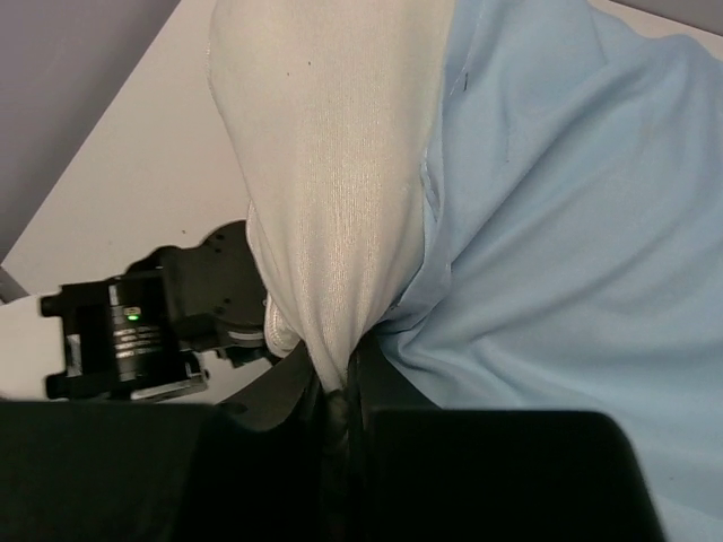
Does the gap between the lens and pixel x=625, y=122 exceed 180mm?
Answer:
yes
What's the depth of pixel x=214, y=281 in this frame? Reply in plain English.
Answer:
Pixel x=214, y=281 has a depth from the camera of 223mm.
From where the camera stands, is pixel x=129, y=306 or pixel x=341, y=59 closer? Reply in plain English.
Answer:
In the depth comparison of pixel x=129, y=306 and pixel x=341, y=59, the closer one is pixel x=341, y=59.
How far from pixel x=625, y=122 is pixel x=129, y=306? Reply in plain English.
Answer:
Taking depth into account, pixel x=129, y=306 and pixel x=625, y=122 are 362mm apart.
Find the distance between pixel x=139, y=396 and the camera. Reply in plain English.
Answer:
Pixel x=139, y=396 lies at roughly 241mm from the camera.
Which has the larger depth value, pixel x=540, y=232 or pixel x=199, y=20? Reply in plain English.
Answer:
In this photo, of pixel x=540, y=232 and pixel x=199, y=20, the more distant one is pixel x=199, y=20.
